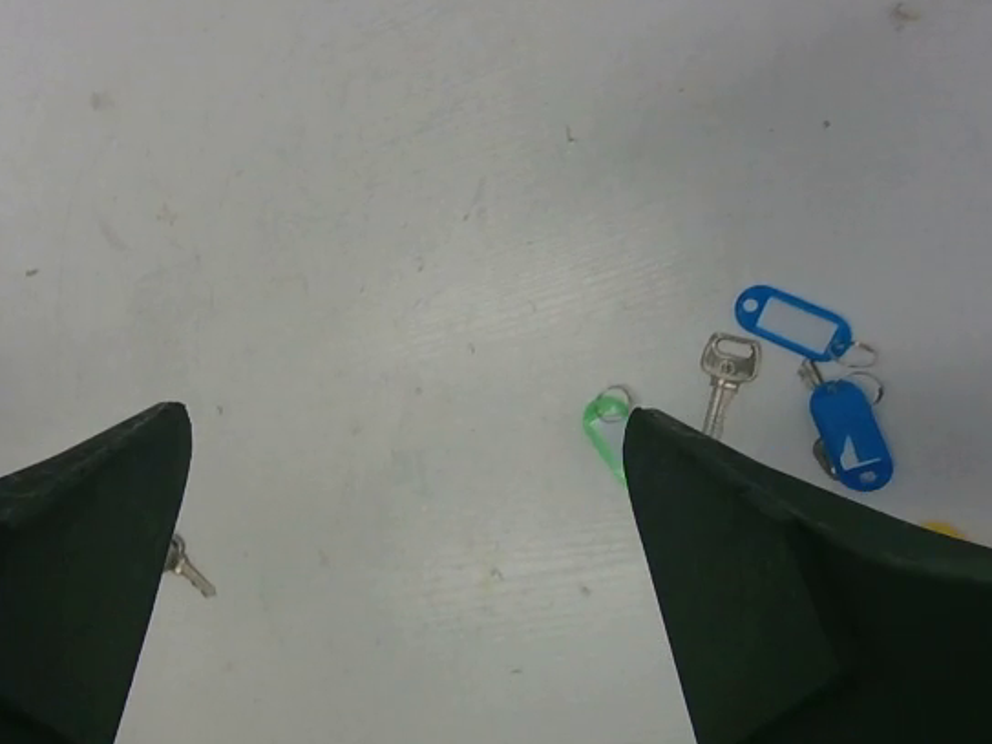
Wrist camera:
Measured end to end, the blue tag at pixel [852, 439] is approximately 4.8 cm.
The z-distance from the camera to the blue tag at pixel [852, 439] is 30.2 cm.
